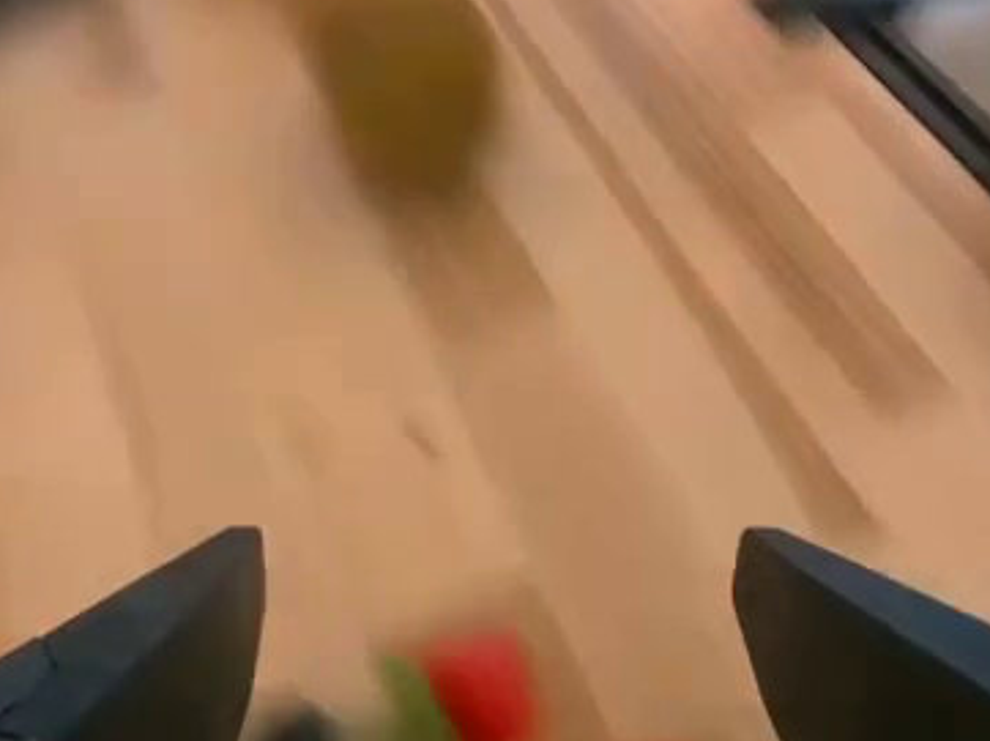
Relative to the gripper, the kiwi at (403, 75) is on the left.
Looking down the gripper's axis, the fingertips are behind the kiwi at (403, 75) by 190 mm.
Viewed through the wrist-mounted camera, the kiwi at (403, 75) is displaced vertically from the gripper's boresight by 60 mm up.
